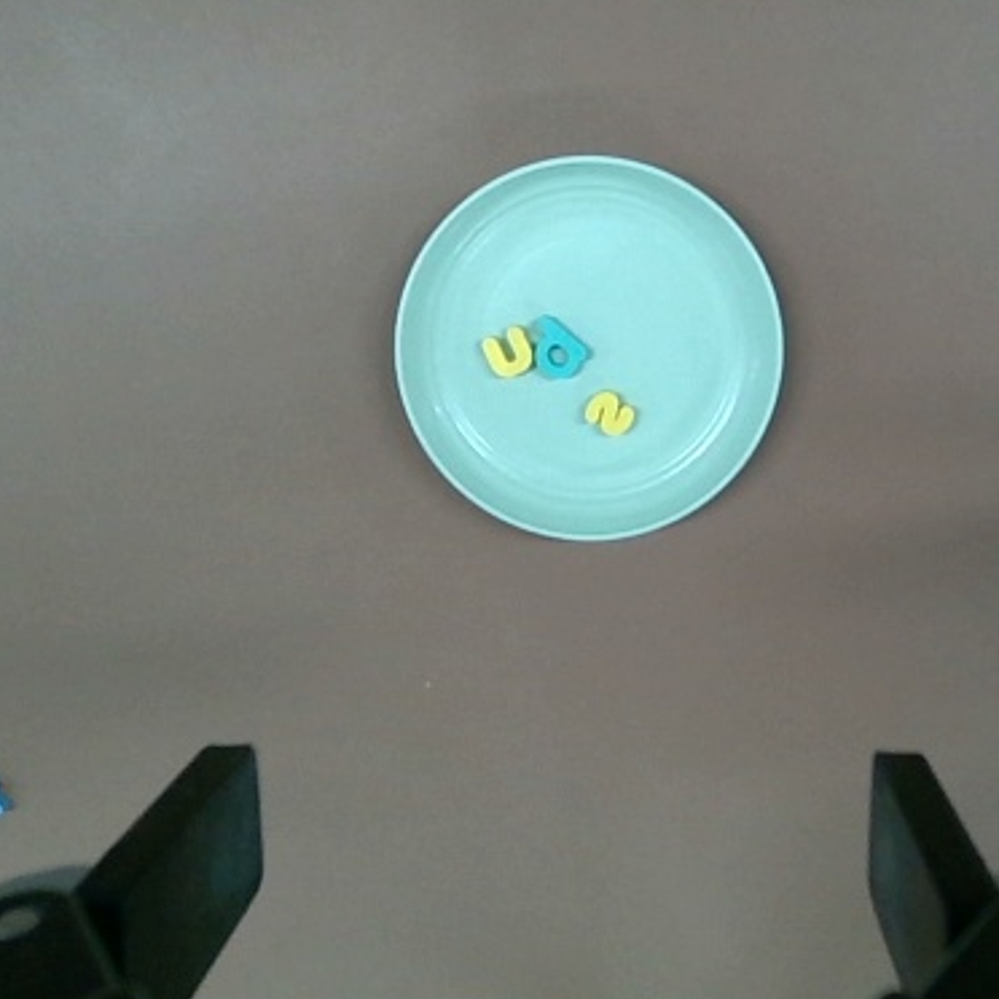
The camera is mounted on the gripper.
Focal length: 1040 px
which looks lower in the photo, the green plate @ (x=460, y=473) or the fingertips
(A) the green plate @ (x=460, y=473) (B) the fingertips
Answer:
(B)
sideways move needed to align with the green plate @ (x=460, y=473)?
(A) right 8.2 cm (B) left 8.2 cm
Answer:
(B)
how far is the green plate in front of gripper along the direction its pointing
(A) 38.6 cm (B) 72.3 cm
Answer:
(A)
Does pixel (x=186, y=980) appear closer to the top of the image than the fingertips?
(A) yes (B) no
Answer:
(B)
